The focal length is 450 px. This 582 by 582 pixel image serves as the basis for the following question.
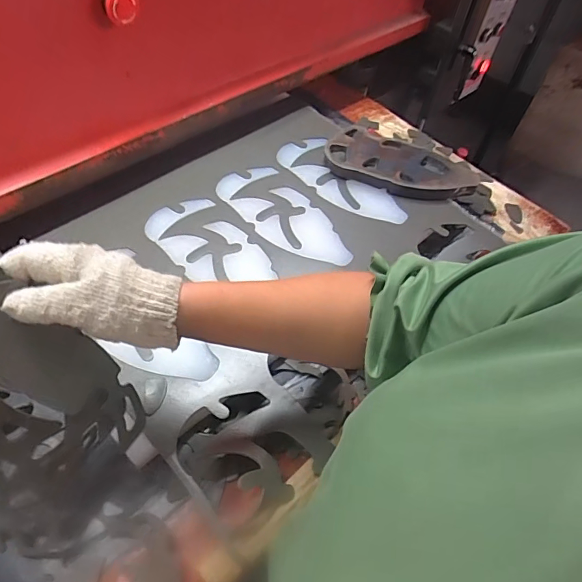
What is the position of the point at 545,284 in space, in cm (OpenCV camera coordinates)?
(15.2, -0.4, 26.5)

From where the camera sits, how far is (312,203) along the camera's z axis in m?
0.698

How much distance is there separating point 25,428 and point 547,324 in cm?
38.6

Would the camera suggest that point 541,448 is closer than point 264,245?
Yes

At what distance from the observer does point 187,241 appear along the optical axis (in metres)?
0.619

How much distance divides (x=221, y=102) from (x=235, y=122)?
0.054 meters

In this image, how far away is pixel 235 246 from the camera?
2.047 ft

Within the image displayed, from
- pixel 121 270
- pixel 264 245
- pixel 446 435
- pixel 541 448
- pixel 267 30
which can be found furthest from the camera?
pixel 267 30

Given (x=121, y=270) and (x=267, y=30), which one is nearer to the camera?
(x=121, y=270)

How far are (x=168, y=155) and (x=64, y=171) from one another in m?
0.165

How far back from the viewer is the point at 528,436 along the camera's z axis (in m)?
0.218

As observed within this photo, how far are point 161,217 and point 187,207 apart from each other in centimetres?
4.3

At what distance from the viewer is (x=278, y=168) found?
0.736 m

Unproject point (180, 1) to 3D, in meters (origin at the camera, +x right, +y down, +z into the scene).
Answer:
(-0.193, -0.502, 0.815)

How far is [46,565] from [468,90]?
1346 mm

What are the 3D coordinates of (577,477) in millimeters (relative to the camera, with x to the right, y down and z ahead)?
(123, 81, 186)

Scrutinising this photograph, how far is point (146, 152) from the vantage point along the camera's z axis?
66.4 centimetres

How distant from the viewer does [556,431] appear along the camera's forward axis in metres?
0.209

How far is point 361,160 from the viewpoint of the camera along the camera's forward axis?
731mm

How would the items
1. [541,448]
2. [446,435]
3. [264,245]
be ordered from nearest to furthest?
[541,448], [446,435], [264,245]

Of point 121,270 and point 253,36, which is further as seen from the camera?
point 253,36

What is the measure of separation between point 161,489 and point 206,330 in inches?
7.81

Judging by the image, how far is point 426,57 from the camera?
1071 mm
